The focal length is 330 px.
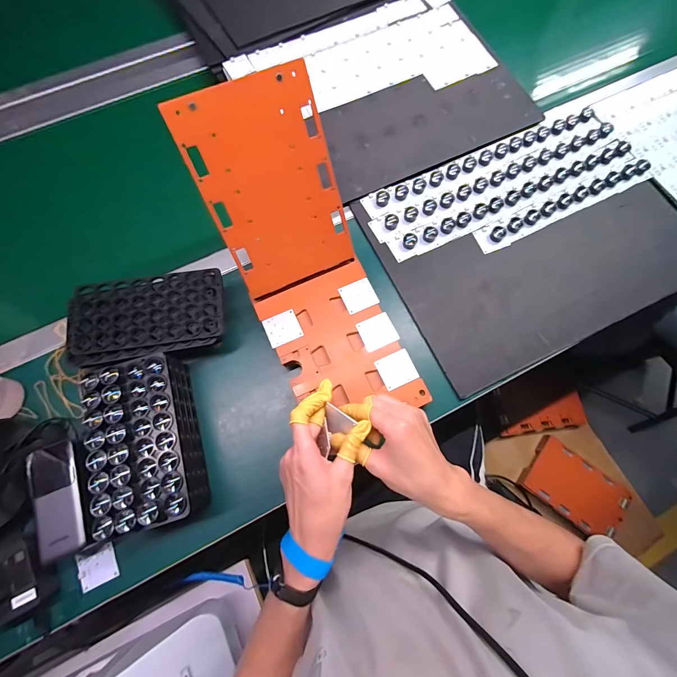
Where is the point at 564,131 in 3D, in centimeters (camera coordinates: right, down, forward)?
(39.9, -36.6, 58.6)

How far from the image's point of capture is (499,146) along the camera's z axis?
0.57m

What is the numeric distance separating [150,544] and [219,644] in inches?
8.13

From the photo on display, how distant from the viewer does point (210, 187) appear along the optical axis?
15.03 inches

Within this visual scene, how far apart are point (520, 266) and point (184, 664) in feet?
2.46

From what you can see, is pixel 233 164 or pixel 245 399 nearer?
pixel 233 164

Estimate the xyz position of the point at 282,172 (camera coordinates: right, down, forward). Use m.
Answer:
(-0.068, -0.203, 0.404)

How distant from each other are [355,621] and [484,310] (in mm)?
413

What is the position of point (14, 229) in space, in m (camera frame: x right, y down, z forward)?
(-0.782, -0.264, 0.801)

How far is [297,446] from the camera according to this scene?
0.32 m

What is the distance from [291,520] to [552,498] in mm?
820

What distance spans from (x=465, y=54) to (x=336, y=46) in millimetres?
246

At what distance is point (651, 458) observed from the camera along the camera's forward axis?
106.1 centimetres

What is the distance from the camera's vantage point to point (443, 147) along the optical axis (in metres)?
0.58

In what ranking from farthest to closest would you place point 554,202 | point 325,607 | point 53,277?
point 53,277
point 554,202
point 325,607

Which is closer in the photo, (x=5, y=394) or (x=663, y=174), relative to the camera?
(x=5, y=394)

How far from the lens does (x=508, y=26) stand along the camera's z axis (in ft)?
3.20

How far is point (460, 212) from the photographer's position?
0.54 meters

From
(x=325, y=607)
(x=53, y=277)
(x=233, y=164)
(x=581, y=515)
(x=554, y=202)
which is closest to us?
(x=325, y=607)

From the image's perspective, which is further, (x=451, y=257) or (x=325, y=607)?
(x=451, y=257)

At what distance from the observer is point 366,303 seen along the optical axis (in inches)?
18.84

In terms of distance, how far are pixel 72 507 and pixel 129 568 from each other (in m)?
0.11

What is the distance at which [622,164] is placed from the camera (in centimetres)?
57.2
